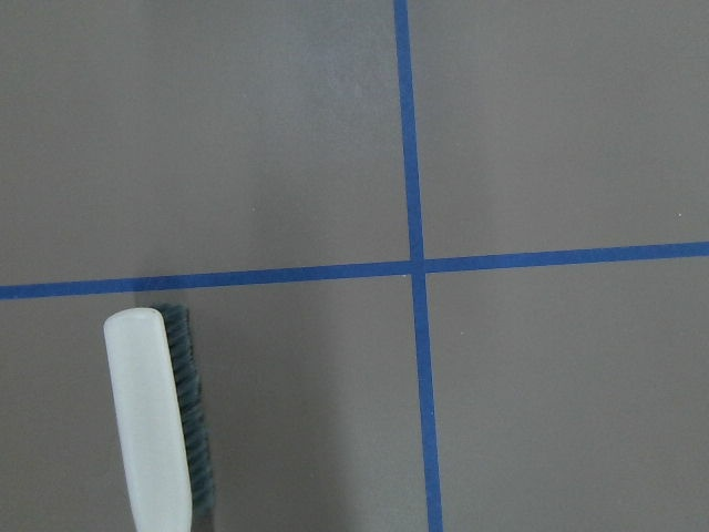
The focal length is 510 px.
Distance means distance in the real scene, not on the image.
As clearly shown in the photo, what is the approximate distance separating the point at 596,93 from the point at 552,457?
254 mm

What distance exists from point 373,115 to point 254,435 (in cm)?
24.1

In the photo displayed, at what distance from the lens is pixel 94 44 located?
1.249 ft

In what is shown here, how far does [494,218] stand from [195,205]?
0.213 m

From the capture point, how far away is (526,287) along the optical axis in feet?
1.165

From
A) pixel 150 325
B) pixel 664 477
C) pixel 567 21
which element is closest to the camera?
pixel 150 325

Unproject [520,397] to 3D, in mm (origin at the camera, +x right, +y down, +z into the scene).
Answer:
(112, 91, 351)

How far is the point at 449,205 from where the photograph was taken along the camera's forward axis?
14.22 inches

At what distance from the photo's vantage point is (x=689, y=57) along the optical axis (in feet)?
1.178

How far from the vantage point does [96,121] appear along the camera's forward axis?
37.7 cm

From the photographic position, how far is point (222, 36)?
37.6 centimetres

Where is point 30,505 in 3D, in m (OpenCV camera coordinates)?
(-0.231, 0.172, 0.362)

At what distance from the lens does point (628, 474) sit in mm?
344

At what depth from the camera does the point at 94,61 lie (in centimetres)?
38.0

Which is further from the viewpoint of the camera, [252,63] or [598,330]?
[252,63]

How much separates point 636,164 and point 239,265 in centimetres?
28.7

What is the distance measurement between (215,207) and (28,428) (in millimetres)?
207

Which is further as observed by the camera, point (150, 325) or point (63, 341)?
point (63, 341)

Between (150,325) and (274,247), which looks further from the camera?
(274,247)

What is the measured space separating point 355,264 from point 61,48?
274mm

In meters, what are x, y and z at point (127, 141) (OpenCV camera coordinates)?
(-0.167, -0.090, 0.375)

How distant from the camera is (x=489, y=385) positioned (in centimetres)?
35.2

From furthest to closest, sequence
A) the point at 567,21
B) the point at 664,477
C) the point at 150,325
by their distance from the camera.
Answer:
the point at 567,21, the point at 664,477, the point at 150,325
